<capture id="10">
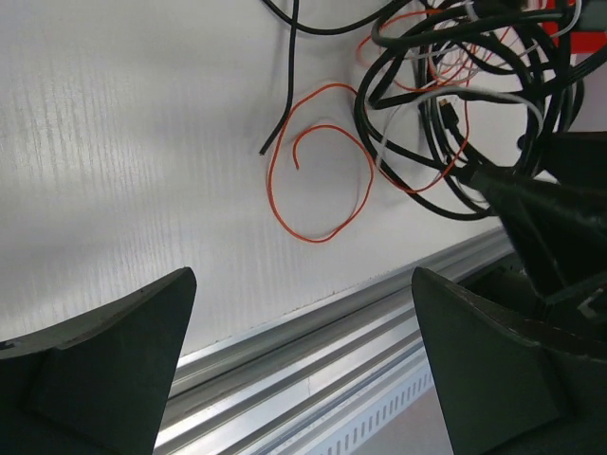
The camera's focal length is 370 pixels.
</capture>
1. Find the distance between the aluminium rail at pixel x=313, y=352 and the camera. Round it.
29 cm
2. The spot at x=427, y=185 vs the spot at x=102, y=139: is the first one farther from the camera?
Yes
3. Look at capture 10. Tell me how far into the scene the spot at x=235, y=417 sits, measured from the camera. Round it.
25 cm
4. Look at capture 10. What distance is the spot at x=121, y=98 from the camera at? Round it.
17 cm
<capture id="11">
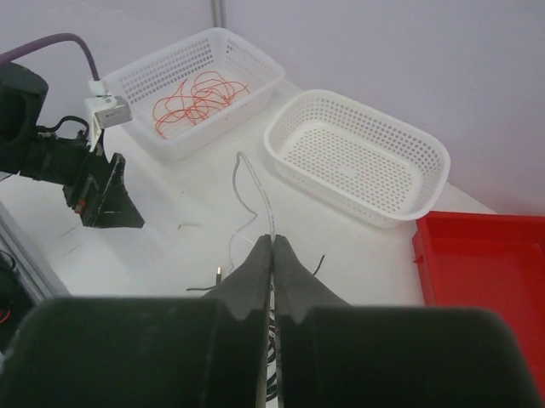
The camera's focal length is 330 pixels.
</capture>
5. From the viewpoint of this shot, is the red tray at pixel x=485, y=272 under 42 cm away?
No
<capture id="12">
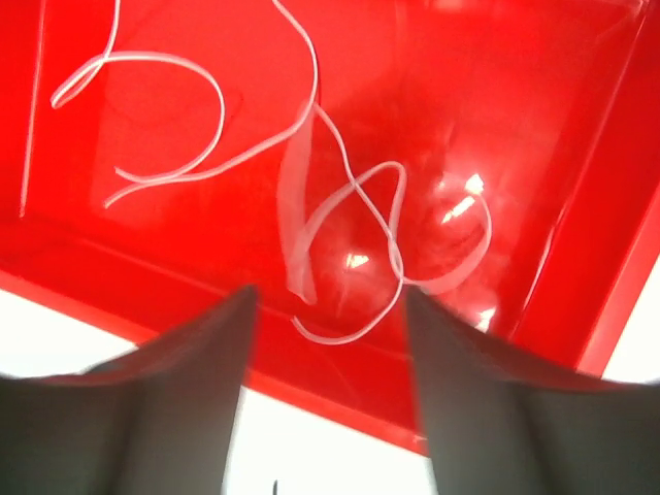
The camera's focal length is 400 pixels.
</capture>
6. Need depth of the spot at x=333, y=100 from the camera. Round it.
27 cm
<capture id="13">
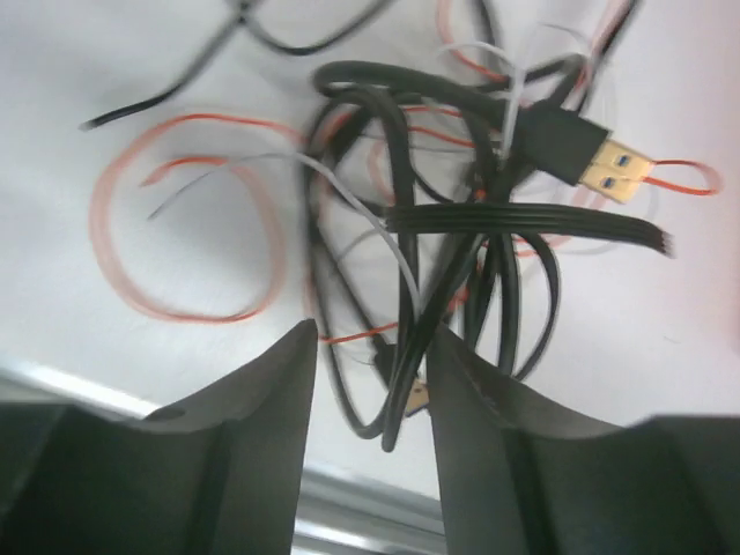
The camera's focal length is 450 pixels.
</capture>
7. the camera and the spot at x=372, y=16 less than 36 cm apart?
Yes
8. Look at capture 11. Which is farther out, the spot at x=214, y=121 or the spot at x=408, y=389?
The spot at x=214, y=121
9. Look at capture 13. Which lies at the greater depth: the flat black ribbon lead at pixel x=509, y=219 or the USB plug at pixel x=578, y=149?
The USB plug
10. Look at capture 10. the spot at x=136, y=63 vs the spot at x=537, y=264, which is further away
The spot at x=537, y=264
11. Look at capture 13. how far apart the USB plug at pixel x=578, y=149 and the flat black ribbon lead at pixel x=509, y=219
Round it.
7 cm
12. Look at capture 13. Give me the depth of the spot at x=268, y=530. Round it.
9 cm
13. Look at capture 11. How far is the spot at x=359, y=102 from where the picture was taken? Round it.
78 cm
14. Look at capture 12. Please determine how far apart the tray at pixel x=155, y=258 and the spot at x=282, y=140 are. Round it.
14 cm
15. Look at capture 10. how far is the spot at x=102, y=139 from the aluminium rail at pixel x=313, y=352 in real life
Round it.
21 cm
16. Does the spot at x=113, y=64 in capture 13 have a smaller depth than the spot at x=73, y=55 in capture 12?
Yes
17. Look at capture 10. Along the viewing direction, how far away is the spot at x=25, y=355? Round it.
6 cm
